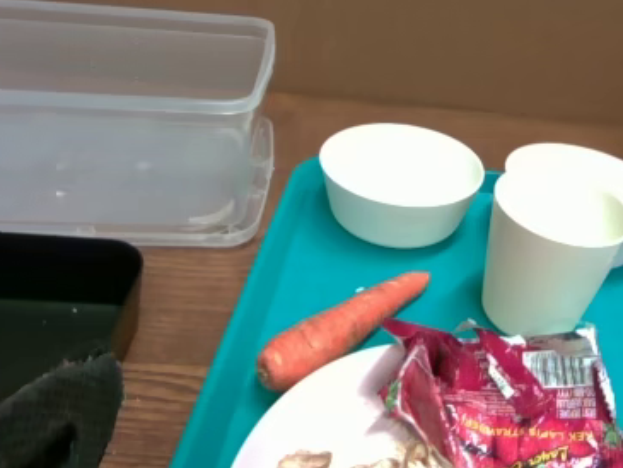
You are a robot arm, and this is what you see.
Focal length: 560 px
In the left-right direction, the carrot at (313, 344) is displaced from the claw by 3.5 cm to the left.
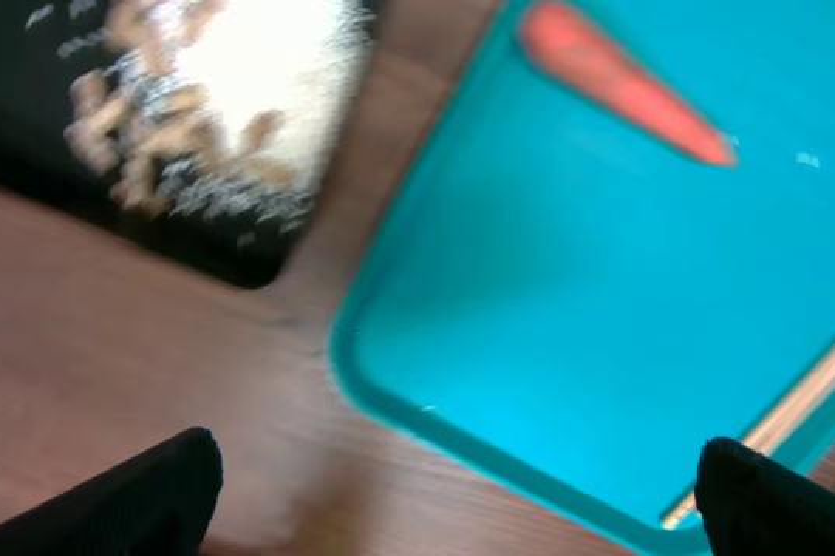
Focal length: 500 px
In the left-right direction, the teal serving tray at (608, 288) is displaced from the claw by 8.7 cm to the right.
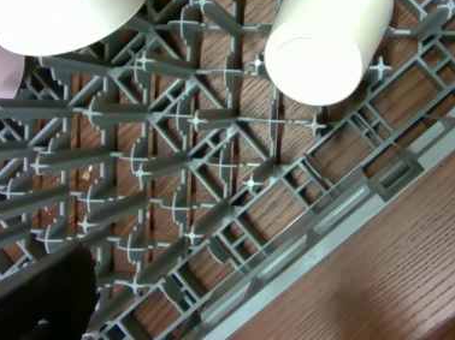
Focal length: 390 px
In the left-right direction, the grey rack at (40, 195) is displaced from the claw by 19.6 cm to the left.
